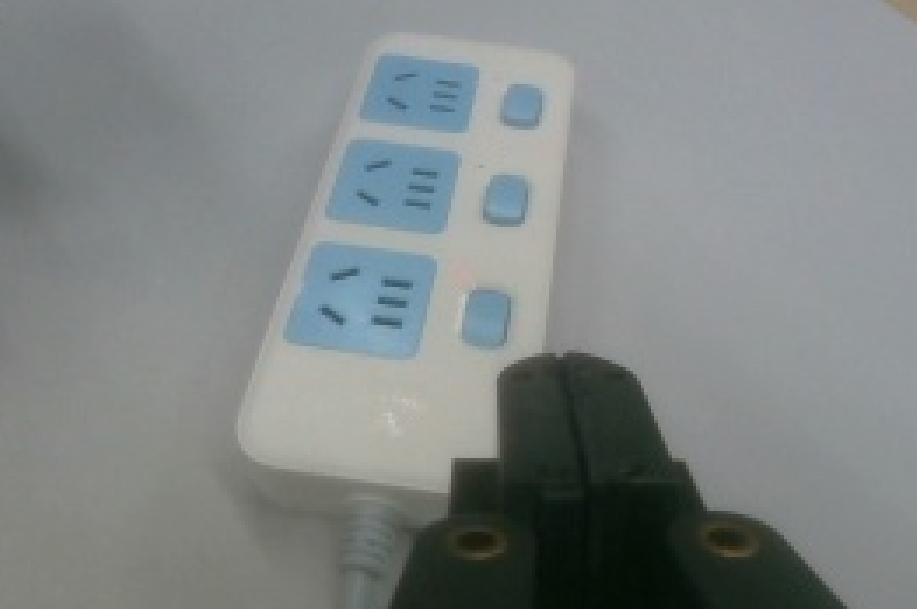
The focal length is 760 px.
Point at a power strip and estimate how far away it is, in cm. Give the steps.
Pixel: (414, 302)
Endpoints: (301, 241), (543, 321)
Size in pixels = sqrt((543 - 301)**2 + (321 - 241)**2) = 255 px
Actual size ~ 7.0 cm
Distance = focal length * actual size / size in pixels = 760 * 7.0 / 255 = 20.9 cm
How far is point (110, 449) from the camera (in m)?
0.203
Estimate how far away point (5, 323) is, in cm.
22.0
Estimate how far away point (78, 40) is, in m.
0.286
